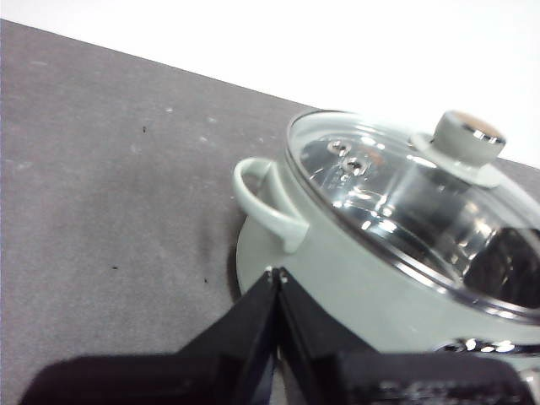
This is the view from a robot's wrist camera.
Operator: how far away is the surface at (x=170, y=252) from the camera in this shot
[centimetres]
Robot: 33.9
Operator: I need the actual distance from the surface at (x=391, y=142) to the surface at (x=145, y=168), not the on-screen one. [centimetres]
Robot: 26.5
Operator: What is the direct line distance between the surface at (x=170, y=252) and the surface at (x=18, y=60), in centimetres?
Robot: 40.6
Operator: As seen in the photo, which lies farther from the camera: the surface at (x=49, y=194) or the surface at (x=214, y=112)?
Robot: surface at (x=214, y=112)
